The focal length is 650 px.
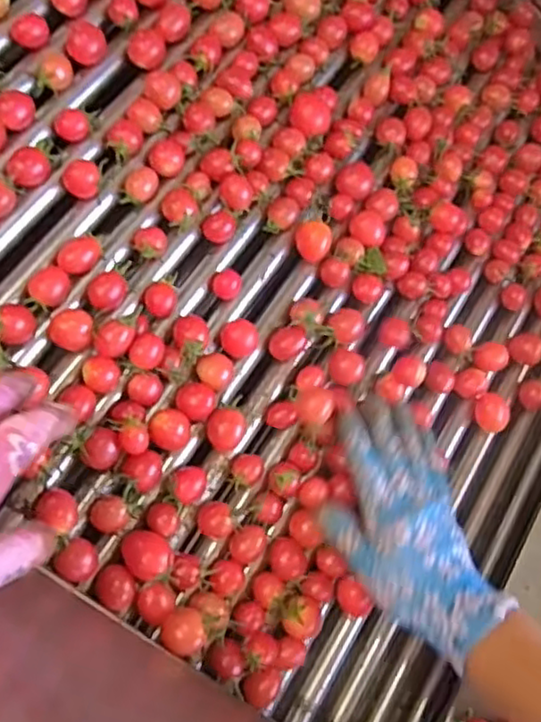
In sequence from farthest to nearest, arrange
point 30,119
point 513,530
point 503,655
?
point 513,530, point 30,119, point 503,655

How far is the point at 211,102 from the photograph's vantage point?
0.52 meters

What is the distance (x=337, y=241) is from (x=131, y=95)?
19.9 centimetres

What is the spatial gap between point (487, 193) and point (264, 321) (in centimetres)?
25.6

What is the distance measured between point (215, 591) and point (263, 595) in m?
0.04

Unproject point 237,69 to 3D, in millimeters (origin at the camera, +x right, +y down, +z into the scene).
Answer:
(-26, -235, 533)

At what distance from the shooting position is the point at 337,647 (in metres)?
0.50

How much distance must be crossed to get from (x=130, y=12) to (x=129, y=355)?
0.26 meters

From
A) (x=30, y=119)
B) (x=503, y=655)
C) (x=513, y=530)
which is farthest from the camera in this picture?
(x=513, y=530)

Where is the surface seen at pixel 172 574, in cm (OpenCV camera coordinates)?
(-6.6, 14.4, 44.1)

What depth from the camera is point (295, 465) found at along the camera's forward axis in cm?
49.6

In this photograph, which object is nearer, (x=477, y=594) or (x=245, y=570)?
(x=477, y=594)

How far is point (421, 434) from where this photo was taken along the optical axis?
52.1 centimetres

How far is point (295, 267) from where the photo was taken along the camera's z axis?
54.7cm

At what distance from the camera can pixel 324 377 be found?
1.743ft

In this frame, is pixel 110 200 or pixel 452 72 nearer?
pixel 110 200

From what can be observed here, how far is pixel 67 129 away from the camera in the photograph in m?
0.47

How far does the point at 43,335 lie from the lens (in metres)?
0.45

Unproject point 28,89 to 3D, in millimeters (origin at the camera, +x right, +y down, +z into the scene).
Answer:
(-175, -196, 478)

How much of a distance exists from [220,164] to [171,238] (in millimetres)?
69

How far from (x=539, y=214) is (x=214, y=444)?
0.41 metres

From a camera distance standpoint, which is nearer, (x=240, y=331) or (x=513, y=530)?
(x=240, y=331)

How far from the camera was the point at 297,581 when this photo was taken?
19.05 inches
